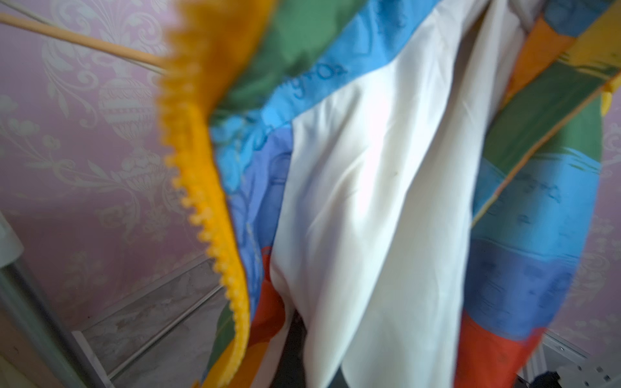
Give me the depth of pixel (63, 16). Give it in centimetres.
28.6 cm
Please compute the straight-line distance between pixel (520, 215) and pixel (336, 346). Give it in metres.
0.105 m
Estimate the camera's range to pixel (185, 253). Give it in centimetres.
59.7 cm
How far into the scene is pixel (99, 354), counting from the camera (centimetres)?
40.4 cm
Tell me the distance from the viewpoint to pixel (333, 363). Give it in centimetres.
6.2 cm
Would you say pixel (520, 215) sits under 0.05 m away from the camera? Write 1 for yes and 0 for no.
0
